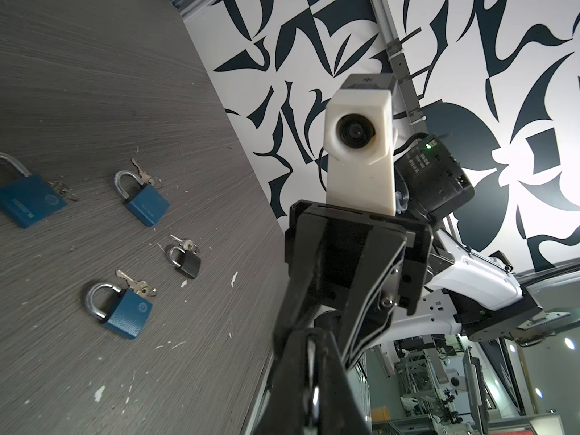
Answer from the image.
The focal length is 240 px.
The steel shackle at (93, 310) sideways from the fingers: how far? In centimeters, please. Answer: 20.4 cm to the left
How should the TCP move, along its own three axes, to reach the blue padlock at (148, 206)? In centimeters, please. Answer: 20.5 cm to the left; 5.2 cm down; 22.6 cm forward
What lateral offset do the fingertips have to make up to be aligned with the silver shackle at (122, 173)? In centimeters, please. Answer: 23.0 cm to the left
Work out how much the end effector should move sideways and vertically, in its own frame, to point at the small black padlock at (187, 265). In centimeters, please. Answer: 17.0 cm to the left; 13.7 cm down
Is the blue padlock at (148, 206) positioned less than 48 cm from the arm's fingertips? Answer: yes
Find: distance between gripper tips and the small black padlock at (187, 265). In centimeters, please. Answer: 30.9 cm
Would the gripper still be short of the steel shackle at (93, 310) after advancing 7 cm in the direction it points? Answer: yes
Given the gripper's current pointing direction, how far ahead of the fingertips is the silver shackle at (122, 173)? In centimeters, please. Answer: 23.2 cm
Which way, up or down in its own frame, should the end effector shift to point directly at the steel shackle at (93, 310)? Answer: down
